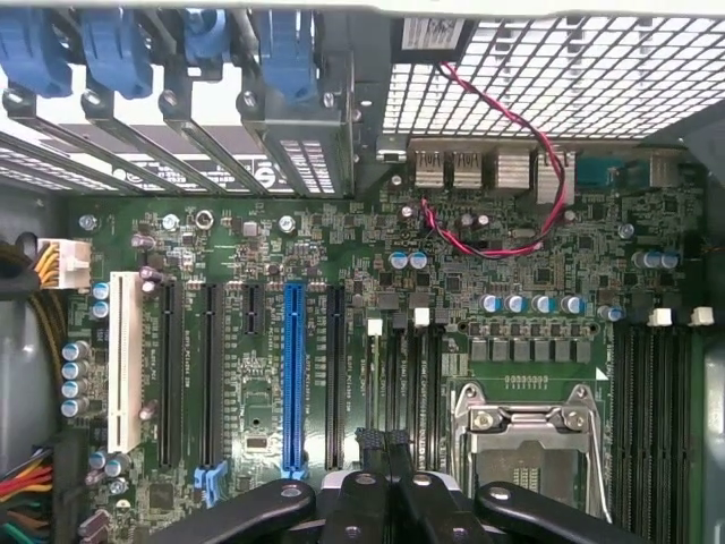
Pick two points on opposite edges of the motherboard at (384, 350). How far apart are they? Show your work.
Physical span ≈ 30.3 cm
Opposite edges: (77, 365), (689, 336)
Span in pixels = √((689 − 77)² + (365 − 336)²) = 613 px
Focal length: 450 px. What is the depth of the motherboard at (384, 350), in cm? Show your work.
Distance = focal length × physical span / span in pixels = 450 × 30.3 / 613 = 22.2 cm
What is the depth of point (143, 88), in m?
0.110
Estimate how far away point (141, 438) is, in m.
0.222
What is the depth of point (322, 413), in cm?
22.3
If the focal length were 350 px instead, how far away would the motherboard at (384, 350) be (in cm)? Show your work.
Distance = focal length × physical span / span in pixels = 350 × 30.3 / 613 = 17.3 cm
